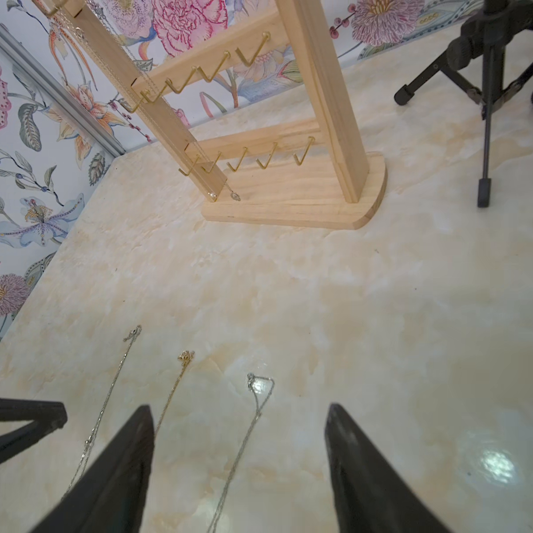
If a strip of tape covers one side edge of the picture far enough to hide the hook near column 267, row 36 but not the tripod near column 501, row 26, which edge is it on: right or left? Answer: left
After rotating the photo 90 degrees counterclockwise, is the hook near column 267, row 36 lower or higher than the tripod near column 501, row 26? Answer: lower
